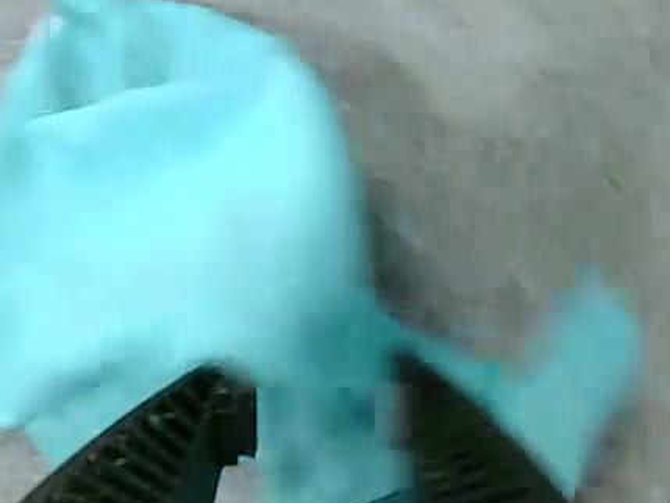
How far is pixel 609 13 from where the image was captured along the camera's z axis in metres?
0.297

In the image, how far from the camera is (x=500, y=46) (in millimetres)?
293

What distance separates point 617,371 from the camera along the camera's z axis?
0.284 m

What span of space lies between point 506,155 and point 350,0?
89 millimetres

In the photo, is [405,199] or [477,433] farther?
[405,199]

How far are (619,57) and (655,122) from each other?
3.0 cm

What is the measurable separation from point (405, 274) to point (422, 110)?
66 mm

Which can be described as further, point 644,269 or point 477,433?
point 644,269

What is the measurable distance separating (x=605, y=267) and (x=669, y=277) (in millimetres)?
25

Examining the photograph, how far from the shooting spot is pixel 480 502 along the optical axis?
0.303ft

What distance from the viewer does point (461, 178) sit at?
0.287 metres

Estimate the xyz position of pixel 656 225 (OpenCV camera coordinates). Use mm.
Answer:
(126, -10, 292)

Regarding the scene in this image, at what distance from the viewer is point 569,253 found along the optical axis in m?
0.288

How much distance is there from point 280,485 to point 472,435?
15.2 cm

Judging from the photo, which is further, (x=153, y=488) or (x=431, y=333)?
(x=431, y=333)

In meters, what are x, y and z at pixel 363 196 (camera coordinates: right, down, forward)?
(0.011, -0.022, 0.284)

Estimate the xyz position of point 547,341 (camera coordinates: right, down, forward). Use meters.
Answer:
(0.082, 0.035, 0.284)

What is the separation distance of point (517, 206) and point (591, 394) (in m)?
0.076

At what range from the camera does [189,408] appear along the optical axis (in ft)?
0.376

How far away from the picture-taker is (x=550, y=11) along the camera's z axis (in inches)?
11.63

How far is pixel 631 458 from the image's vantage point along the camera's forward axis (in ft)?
0.932
